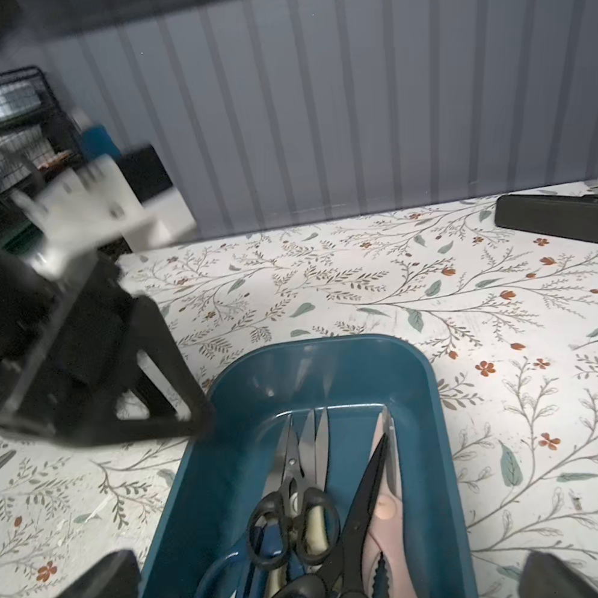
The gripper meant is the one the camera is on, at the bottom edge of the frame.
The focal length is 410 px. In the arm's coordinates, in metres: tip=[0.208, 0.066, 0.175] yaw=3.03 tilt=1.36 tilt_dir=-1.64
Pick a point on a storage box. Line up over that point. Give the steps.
Storage box: at (446, 464)
Where the gripper would land: below the picture
Error right in the picture ~ 0.043 m
Error up in the picture ~ 0.093 m
Picture right, in the arm's axes = (cos(yaw), sin(yaw)) = (cos(3.03), sin(3.03)) = (-0.994, 0.111)
Picture up, in the arm's axes = (-sin(yaw), cos(yaw)) = (-0.111, -0.994)
Move = error right * picture right + error up * picture up = 0.043 * (-0.994, 0.111) + 0.093 * (-0.111, -0.994) = (-0.053, -0.088) m
New position = tip + move = (0.208, 0.066) + (-0.053, -0.088) = (0.155, -0.022) m
Length of the move = sqrt((-0.053)**2 + (-0.088)**2) = 0.103 m
Lined up before the move (within 0.02 m)? 0.103 >= 0.02, so no
